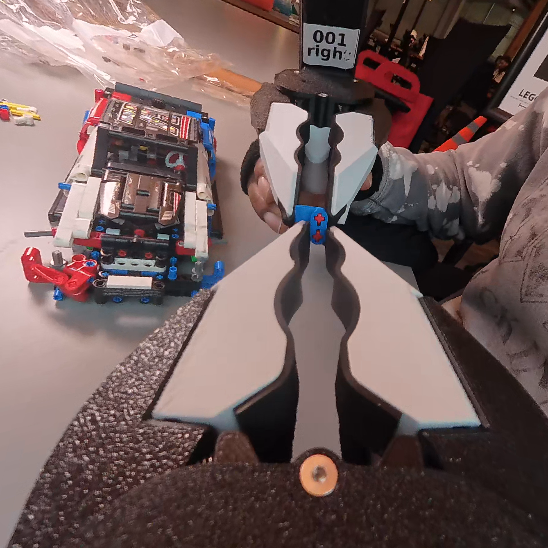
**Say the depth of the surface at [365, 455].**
7.8 inches

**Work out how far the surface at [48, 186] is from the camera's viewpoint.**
12.2 inches

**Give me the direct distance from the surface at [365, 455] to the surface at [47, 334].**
7.9 inches

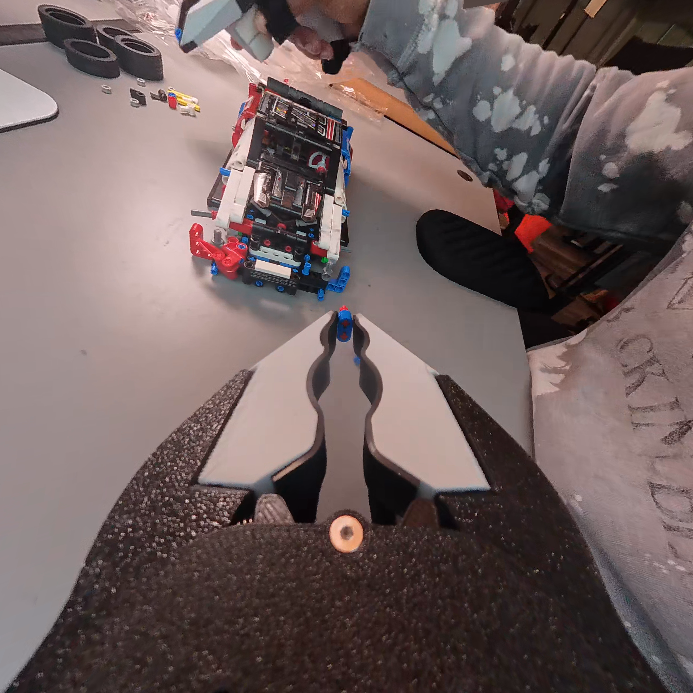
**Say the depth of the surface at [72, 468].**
5.1 inches

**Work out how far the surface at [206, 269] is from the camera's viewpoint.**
8.4 inches

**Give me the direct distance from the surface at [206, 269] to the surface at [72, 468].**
5.6 inches

